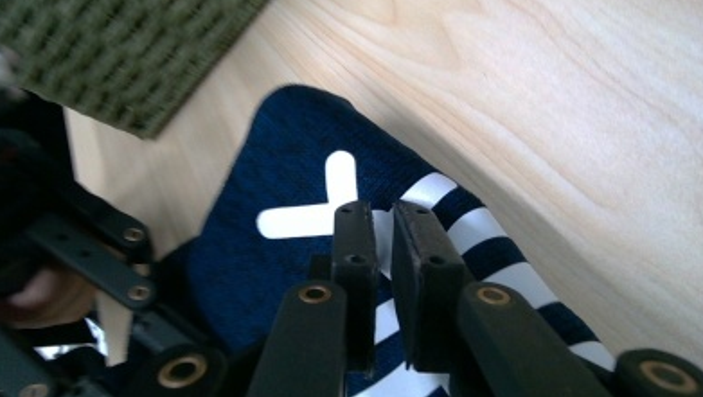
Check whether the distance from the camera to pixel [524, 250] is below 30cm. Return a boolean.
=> True
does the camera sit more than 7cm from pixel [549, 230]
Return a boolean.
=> True
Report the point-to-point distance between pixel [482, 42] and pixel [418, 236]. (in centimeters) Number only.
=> 9.7
